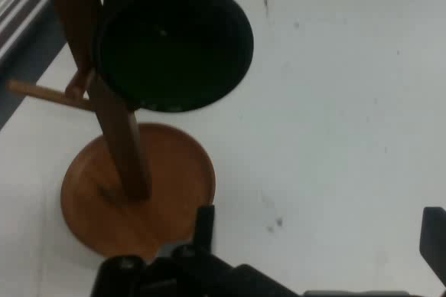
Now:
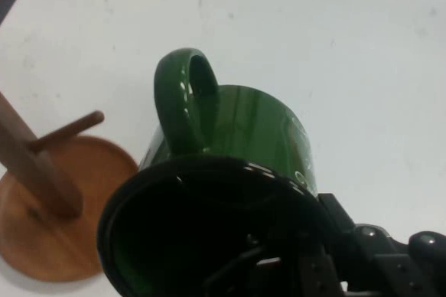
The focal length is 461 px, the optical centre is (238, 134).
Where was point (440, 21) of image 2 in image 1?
out of view
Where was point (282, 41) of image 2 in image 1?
[348, 49]
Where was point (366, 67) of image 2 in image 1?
[435, 76]
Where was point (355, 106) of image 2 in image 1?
[425, 111]
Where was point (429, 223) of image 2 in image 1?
out of view
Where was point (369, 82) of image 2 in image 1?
[438, 89]
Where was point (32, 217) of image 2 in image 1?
[103, 196]
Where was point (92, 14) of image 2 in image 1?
hidden
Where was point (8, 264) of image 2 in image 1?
[76, 240]
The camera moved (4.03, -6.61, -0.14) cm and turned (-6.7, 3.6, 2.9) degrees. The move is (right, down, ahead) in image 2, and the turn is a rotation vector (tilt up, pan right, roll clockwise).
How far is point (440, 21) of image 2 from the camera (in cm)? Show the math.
In image 1: out of view, so can't triangulate
Estimated depth ≈ 60.6 cm
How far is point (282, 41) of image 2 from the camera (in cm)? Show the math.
In image 1: (348, 49)
Lens distortion: small
With the camera's turn undone = (348, 49) rotated by (6.7, -3.6, -2.9) degrees = (315, -12)
Disparity in y = -12 − 41 = -53 px
Pixels from centre = -12 − 134 = -146 px
Depth = (focal length × move down − pixels from centre × move ahead) / disparity = (461 × (-6.61) − (-146) × (-0.14)) / (-53) = (-3047.21 − 20.44) / (-53) = -3067.65 / (-53) = 57.9 cm
